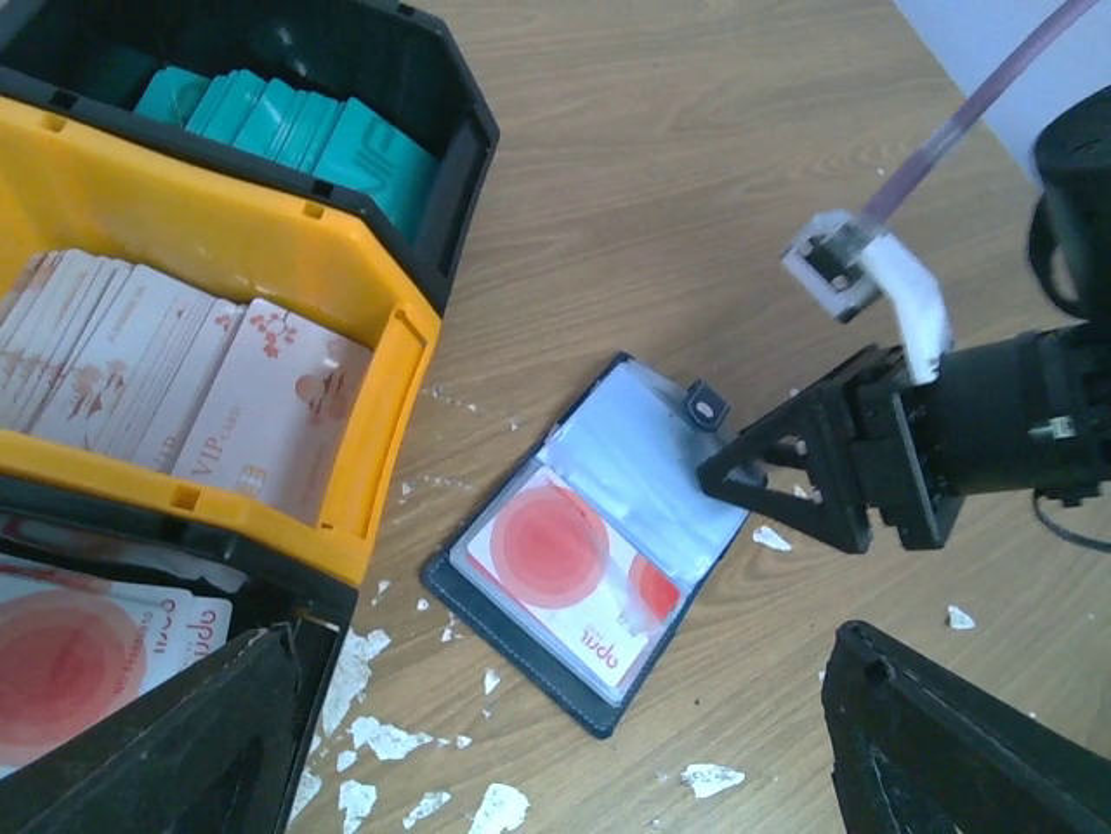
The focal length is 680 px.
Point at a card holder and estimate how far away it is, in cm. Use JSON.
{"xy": [622, 456], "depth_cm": 32.2}
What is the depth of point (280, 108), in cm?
31.8
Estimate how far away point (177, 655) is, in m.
0.23
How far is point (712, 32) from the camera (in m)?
0.50
